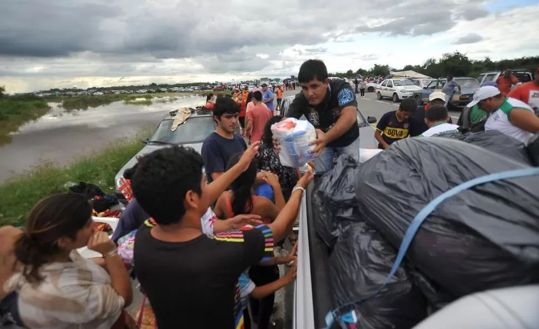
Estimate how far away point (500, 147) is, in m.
1.53
